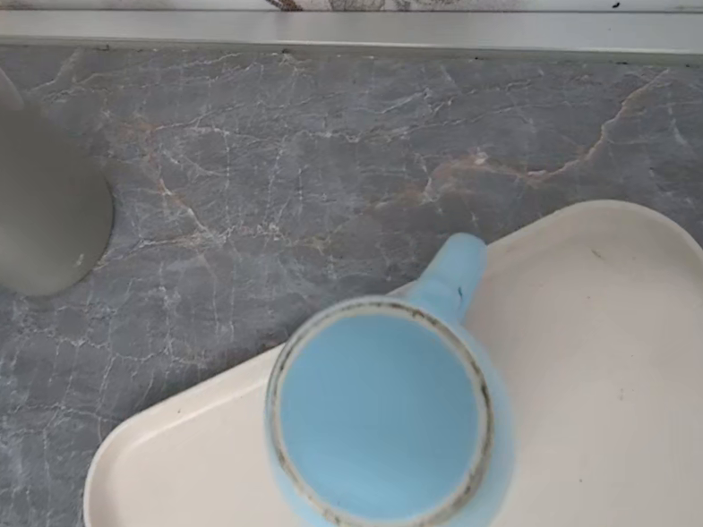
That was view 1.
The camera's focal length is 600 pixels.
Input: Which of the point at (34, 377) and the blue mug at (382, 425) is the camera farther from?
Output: My answer is the point at (34, 377).
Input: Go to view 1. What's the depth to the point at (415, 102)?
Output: I'd say 12.6 inches.
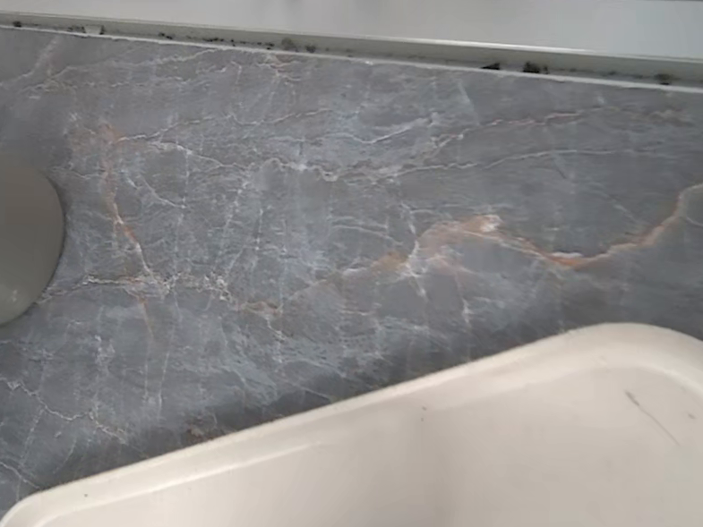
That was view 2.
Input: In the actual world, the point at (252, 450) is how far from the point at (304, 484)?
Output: I get 0.8 inches.
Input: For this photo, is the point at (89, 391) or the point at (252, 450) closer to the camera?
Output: The point at (252, 450) is closer.
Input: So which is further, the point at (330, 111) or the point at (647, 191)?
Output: I'd go with the point at (330, 111).
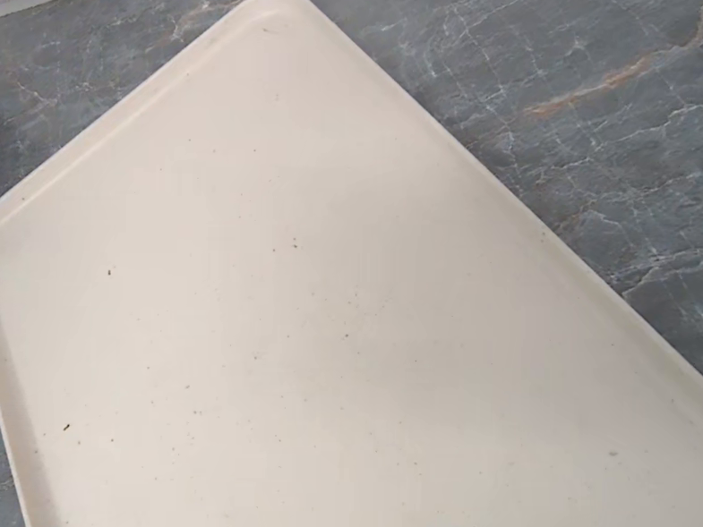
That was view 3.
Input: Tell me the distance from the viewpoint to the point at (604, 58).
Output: 12.7 inches.
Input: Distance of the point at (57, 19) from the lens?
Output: It's roughly 18.0 inches from the lens.
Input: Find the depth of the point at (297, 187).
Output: About 13.0 inches from the camera.
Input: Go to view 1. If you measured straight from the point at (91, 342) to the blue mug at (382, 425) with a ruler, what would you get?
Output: Roughly 7.5 inches in a straight line.
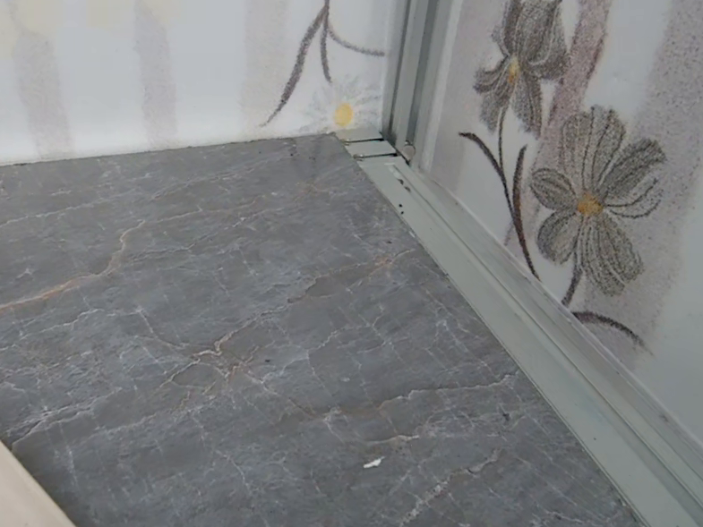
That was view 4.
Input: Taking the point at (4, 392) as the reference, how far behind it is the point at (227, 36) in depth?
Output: I'd say 8.3 inches.
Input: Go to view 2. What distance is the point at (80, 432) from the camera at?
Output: Somewhere near 9.4 inches.
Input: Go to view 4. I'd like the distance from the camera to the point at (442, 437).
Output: 11.1 inches from the camera.
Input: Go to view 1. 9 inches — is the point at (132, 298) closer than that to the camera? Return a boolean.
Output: False
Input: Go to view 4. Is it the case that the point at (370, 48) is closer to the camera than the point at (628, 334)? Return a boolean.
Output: False
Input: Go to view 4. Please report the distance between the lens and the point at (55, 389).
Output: About 10.6 inches.
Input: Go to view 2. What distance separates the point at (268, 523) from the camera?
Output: Its depth is about 8.1 inches.
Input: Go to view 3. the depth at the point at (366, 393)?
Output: Depth: 10.9 inches.
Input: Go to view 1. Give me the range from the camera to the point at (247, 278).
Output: I'd estimate 11.7 inches.
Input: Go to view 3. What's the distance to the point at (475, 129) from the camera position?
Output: 12.7 inches.
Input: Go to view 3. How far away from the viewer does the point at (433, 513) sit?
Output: The point at (433, 513) sits about 9.9 inches away.
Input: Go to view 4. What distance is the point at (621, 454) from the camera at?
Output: That's 11.5 inches.
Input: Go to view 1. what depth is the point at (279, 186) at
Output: 12.3 inches, roughly.
